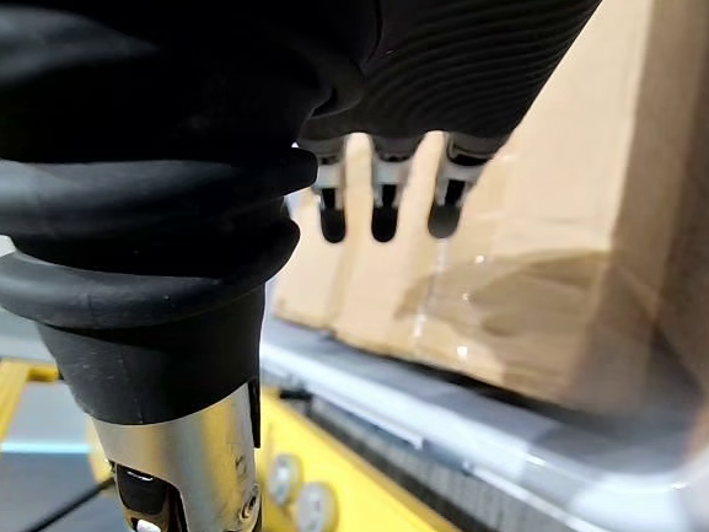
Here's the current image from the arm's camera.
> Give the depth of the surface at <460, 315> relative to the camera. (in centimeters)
Close to 25.6 cm.
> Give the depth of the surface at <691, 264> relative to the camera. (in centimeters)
Close to 21.2 cm.
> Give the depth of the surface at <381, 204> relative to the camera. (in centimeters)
Close to 15.6 cm.
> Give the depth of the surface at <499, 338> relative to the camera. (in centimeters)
Close to 23.2 cm.
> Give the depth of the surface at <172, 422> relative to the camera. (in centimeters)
Close to 7.1 cm.
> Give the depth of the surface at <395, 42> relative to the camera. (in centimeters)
Close to 7.2 cm.
